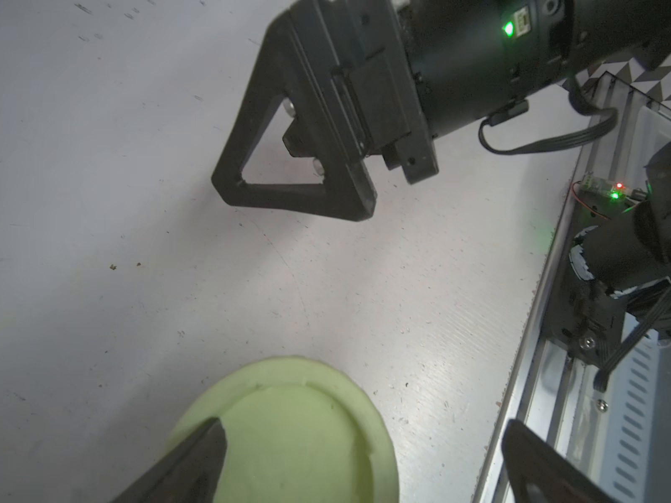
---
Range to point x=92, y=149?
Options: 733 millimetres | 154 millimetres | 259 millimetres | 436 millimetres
259 millimetres
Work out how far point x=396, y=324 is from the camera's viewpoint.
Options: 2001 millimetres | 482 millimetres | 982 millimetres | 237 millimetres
237 millimetres
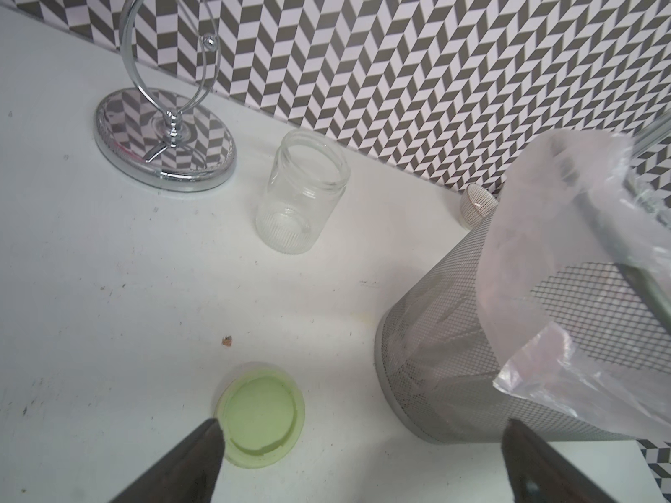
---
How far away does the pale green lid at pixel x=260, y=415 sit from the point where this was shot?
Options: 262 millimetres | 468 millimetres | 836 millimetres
262 millimetres
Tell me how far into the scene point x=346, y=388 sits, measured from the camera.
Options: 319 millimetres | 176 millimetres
319 millimetres
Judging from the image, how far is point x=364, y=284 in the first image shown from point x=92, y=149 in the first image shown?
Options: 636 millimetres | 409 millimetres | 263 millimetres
263 millimetres
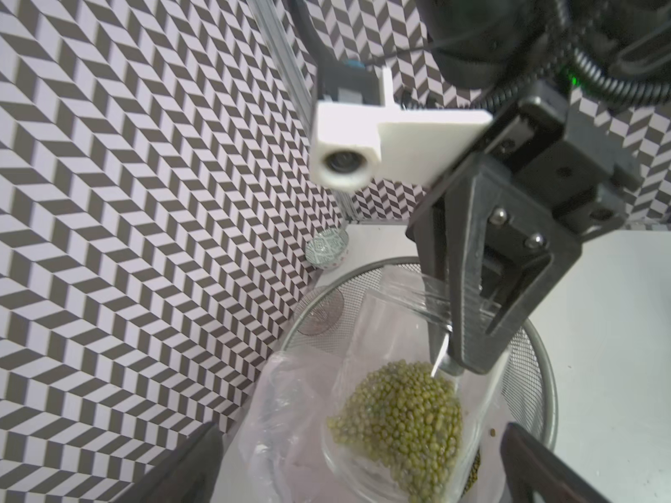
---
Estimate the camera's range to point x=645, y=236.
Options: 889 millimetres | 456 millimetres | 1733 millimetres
456 millimetres
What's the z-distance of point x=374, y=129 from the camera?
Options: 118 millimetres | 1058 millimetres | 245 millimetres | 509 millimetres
118 millimetres
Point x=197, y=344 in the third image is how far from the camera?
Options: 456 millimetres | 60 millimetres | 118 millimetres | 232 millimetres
456 millimetres
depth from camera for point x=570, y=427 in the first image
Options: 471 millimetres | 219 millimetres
219 millimetres
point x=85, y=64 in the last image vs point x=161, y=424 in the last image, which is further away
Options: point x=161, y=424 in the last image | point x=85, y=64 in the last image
point x=161, y=424 in the last image
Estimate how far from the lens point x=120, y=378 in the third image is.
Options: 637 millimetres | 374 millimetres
374 millimetres
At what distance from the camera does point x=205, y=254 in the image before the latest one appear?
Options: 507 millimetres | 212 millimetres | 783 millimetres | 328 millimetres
328 millimetres
